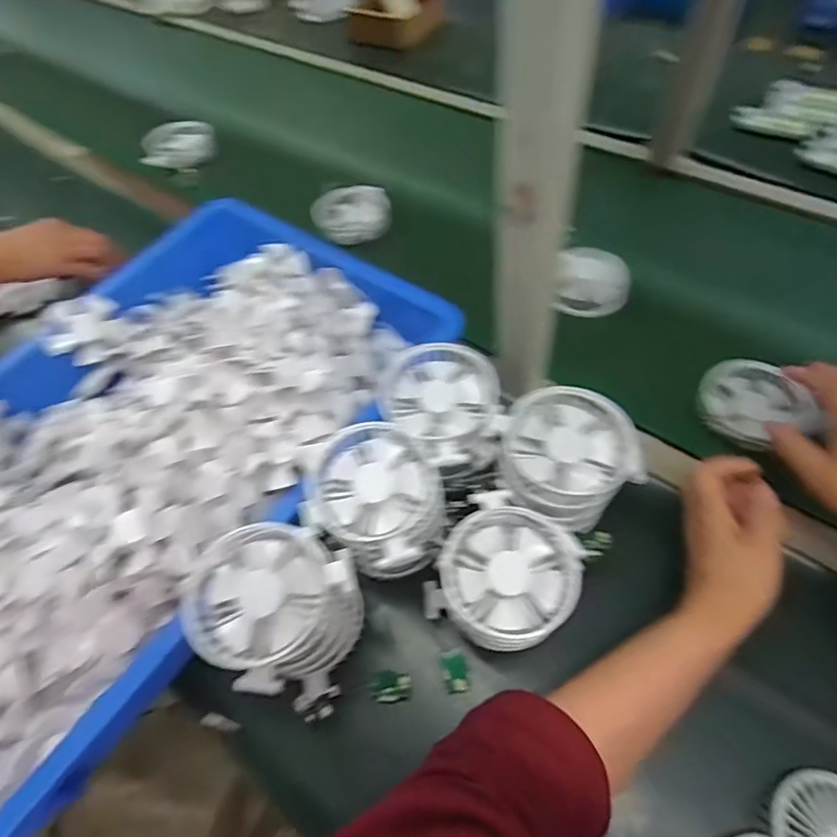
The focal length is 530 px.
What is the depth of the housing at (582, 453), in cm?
41.0
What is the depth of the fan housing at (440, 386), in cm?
43.2
